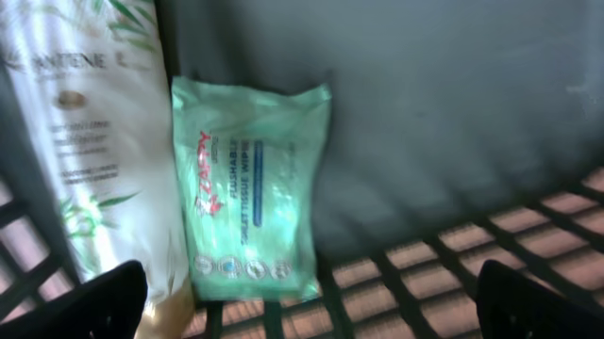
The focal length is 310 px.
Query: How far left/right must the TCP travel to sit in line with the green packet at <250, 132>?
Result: For the fingers to line up with the green packet at <250, 132>, the hand should shift 0.028 m left.
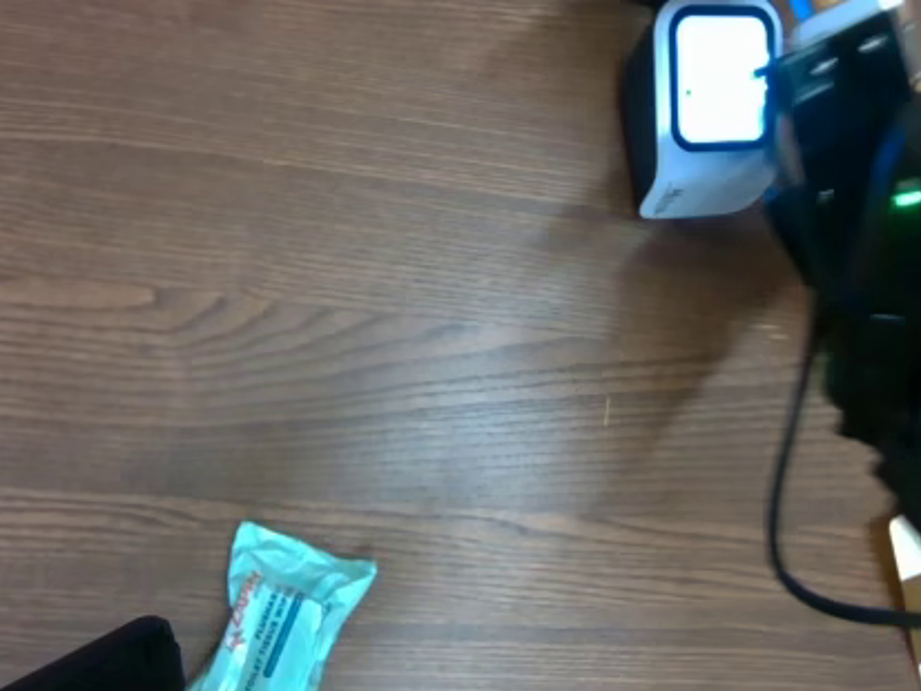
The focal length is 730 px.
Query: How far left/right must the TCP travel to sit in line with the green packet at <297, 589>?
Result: For the fingers to line up with the green packet at <297, 589>, the hand should shift 0.146 m left.
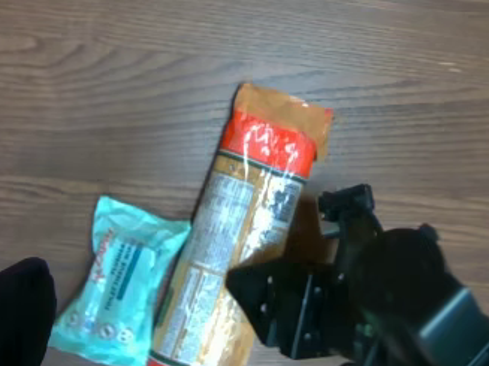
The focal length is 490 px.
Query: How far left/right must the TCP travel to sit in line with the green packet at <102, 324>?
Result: For the fingers to line up with the green packet at <102, 324>, the hand should shift 0.167 m left.
